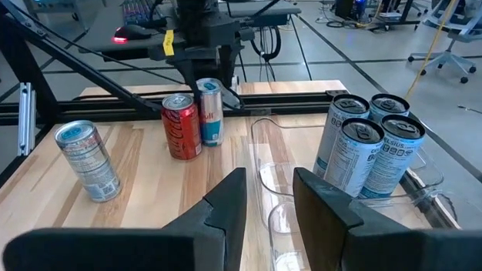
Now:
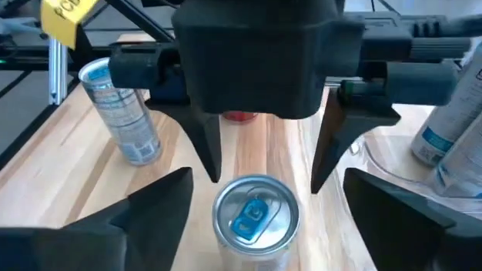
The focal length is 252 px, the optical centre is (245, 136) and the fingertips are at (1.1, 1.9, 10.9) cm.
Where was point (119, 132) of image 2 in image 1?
[85, 176]
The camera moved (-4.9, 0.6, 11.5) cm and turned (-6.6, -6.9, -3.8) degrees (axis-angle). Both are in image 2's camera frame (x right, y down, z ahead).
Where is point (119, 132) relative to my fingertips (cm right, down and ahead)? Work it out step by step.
Same point in image 1: (85, 176)
Lens distortion: small
Without the rotation = (85, 176) rotated by (6.6, 6.9, 3.8) degrees = (125, 136)
Disparity in x = 125 - 119 = 6 px, too small to triangulate
Estimated depth ≈ 29.9 cm
Right of the camera ≈ -15.1 cm
Down from the camera ≈ -0.5 cm
From the fingertips = (right, down, depth) - fingertips = (-15.1, -0.5, 29.9) - (1.1, 1.9, 10.9) = (-16.2, -2.4, 19.0) cm
If I closed now, would that point be between the fingertips? no
